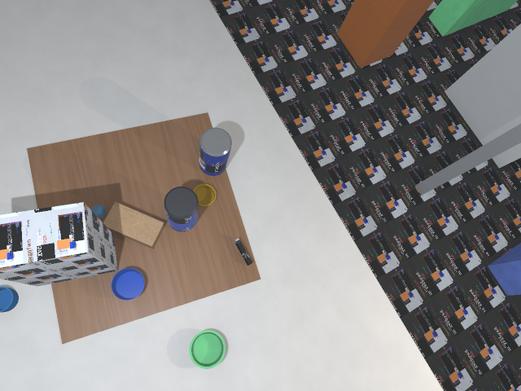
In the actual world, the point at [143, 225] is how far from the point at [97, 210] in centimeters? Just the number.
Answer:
10
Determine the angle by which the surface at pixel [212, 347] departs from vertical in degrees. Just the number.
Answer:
90
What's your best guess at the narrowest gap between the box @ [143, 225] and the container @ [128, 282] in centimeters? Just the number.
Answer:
5
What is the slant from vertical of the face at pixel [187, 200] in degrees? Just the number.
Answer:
90
